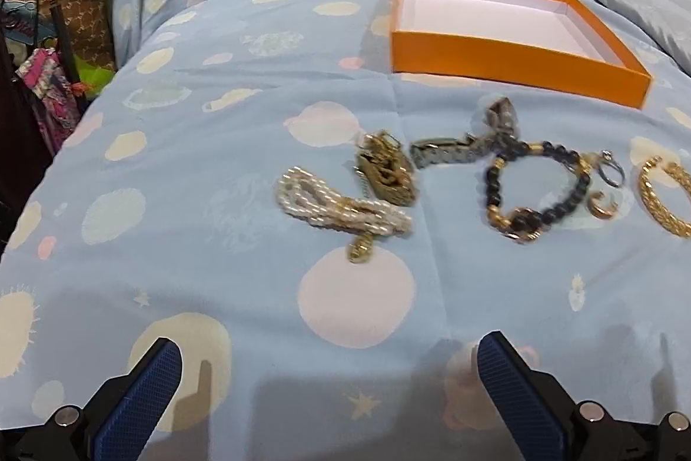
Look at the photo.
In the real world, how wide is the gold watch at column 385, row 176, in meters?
0.023
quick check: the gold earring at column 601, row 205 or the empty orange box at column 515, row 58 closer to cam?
gold earring
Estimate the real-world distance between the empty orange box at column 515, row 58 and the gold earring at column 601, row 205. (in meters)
0.116
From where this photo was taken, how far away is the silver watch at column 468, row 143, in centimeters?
17.7
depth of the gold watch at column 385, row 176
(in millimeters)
170
